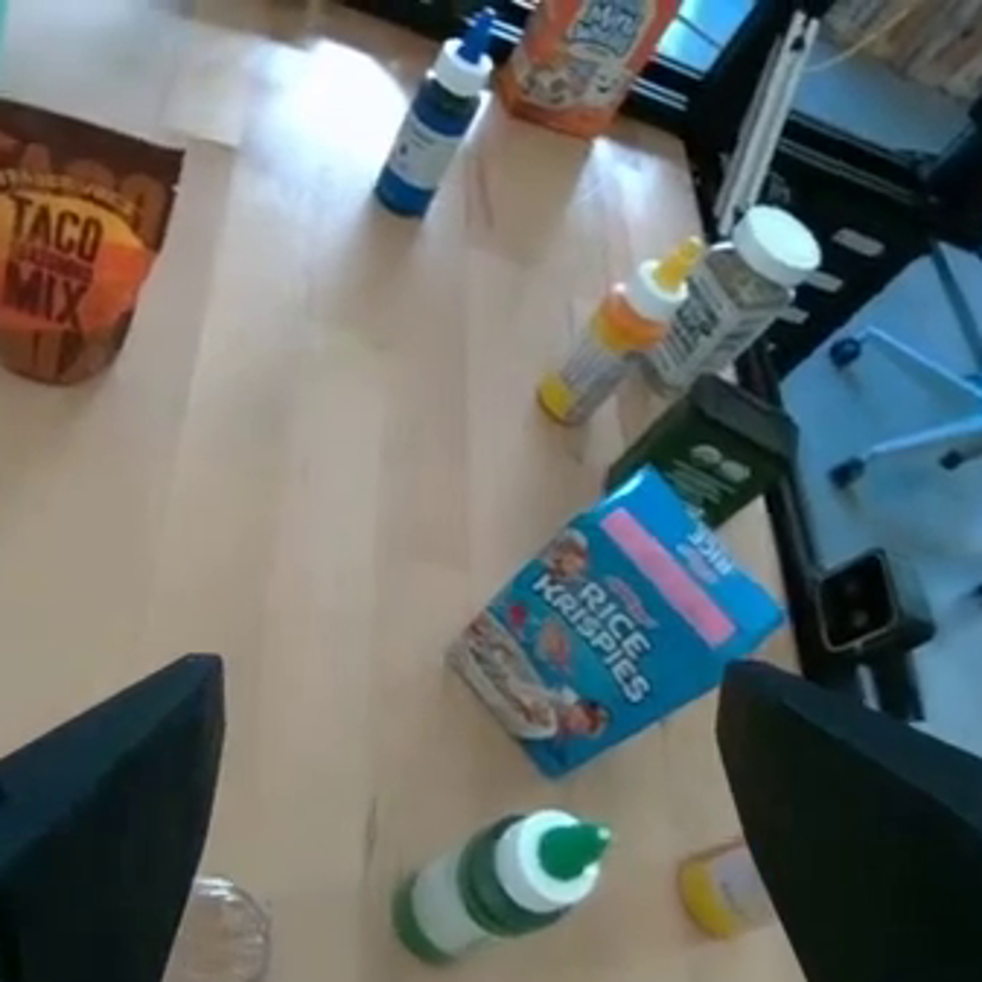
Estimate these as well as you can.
**Up-down offset from the TCP line to the taco mix packet seen at 65,187, per the wrist camera? Reply in plain English.**
A correction of 5.7 cm up.

**Determine the displacement, expressed in the gripper frame, that brings the fingertips to the seasoning jar seen at 753,272. Reply in plain English.**
You'd move 18.1 cm to the right, 1.7 cm up and 40.8 cm forward.

**Give the along-axis distance from the fingertip plane to the taco mix packet seen at 65,187. Reply in plain English.**
Roughly 26.3 cm.

**For alignment with the taco mix packet seen at 65,187, would you move the gripper left or right? Reply in plain English.**
The answer is left.

